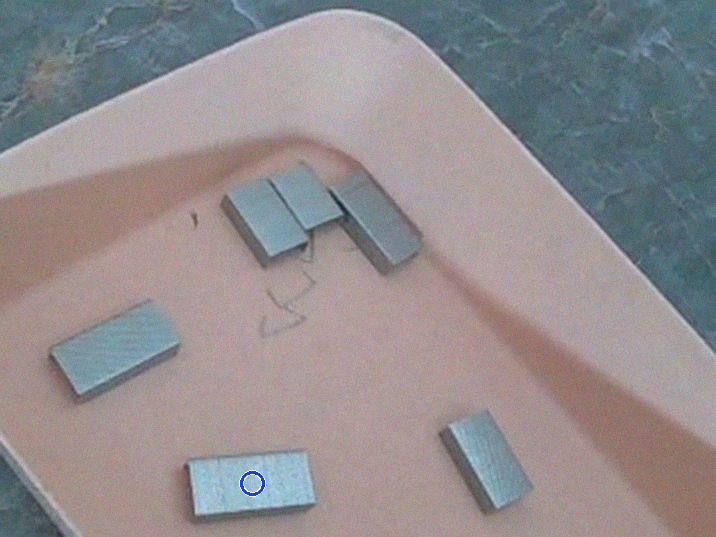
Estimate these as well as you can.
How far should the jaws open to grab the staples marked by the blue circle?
1.3 cm.
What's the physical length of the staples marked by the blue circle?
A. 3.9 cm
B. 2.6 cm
B. 2.6 cm
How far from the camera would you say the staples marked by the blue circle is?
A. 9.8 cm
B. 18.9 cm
B. 18.9 cm
